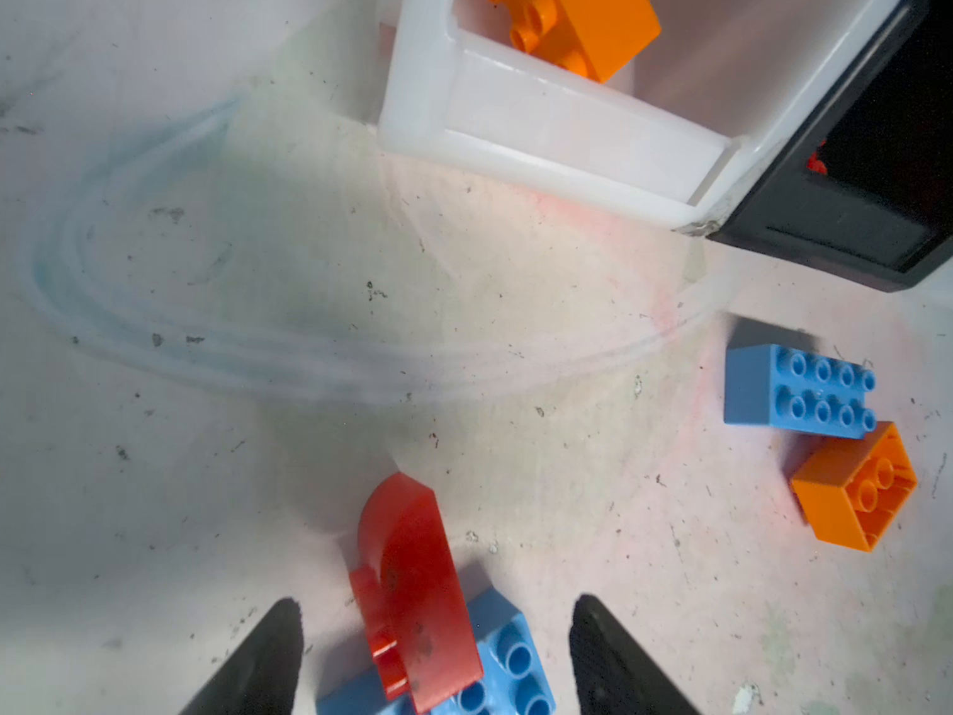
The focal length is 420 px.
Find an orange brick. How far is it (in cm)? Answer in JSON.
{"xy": [853, 485], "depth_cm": 18.5}
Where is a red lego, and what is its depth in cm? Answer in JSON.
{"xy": [405, 579], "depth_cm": 10.4}
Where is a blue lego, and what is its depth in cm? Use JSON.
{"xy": [799, 390], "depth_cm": 17.7}
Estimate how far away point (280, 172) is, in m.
0.13
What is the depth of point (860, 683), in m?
0.21
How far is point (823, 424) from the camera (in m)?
0.18
